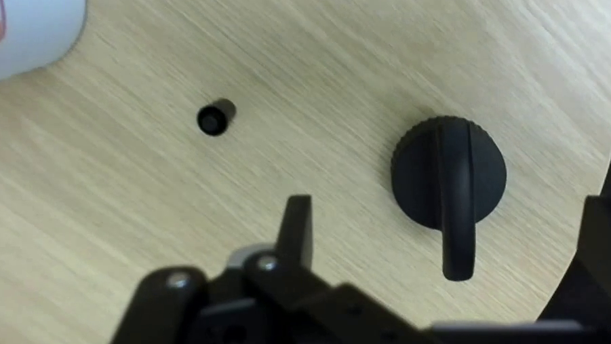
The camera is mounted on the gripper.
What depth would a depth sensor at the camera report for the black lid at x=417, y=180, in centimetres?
29.1 cm
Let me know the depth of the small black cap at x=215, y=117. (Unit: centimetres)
29.1 cm
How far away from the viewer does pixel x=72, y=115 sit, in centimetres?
33.3 cm
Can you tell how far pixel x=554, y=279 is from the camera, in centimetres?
33.1 cm
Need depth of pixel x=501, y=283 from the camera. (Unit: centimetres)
33.7 cm
